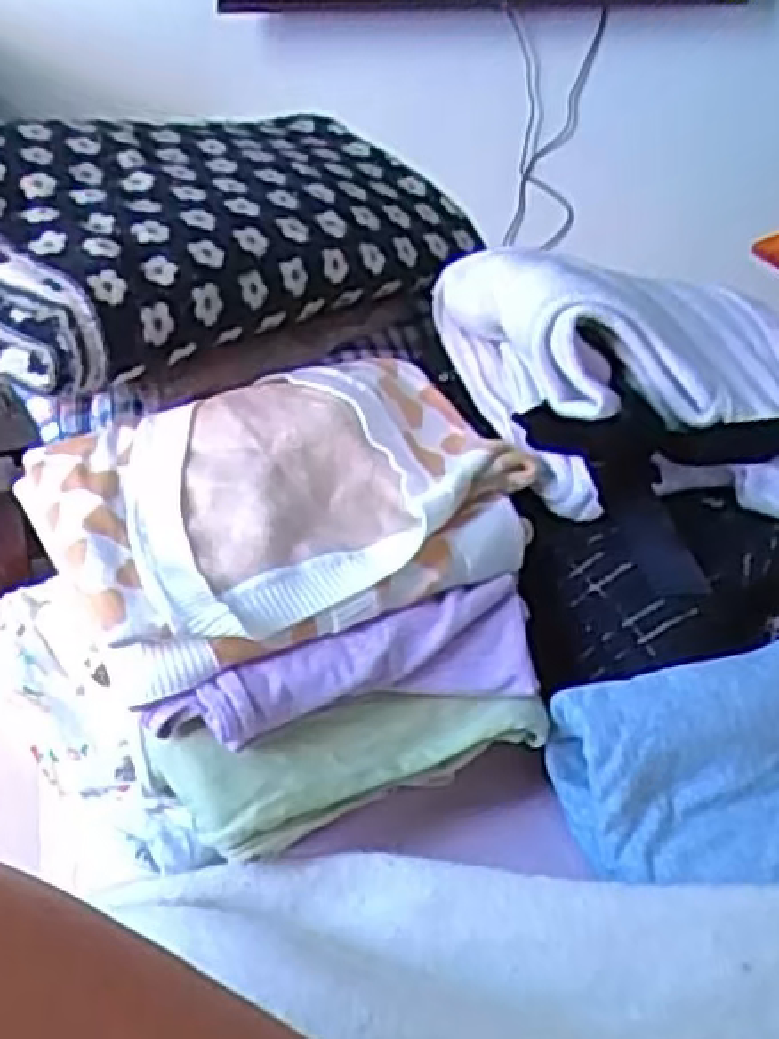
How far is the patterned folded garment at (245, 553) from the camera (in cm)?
54.1
